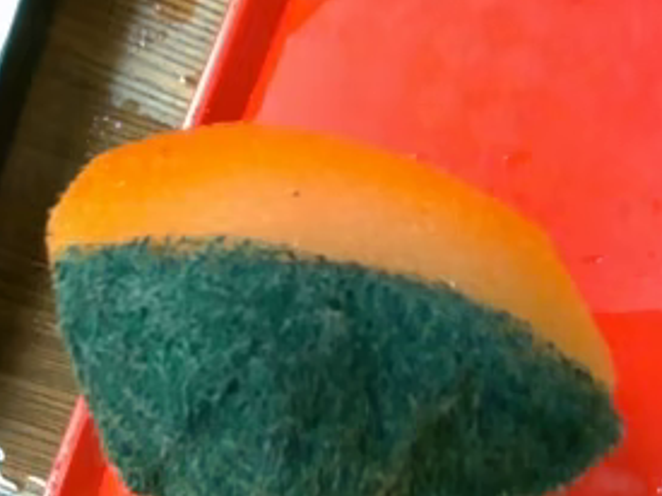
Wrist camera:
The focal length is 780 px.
Q1. Say the depth of point [302, 107]. [millimetres] Leave out the unit.
A1. 223

Q2. Which of these two is further from the camera: point [196, 359], point [97, 63]?
A2. point [97, 63]

Q3. Find out if point [367, 85] is farther than 90 millimeters from the camera
Answer yes or no.
A3. yes

Q4. For the log: distance between point [302, 107] and point [530, 412]? [millimetres] Leave out the unit.
A4. 161

Q5. Which is farther from the spot the photo was taken from, point [595, 494] or point [446, 376]?
A5. point [595, 494]

Q6. I'm checking: point [530, 412] further than 50 millimeters from the camera? Answer yes or no.
A6. yes

Q7. Any idea how far point [595, 494] is from point [196, 359]? [millimetres] Leave out the unit.
A7. 204

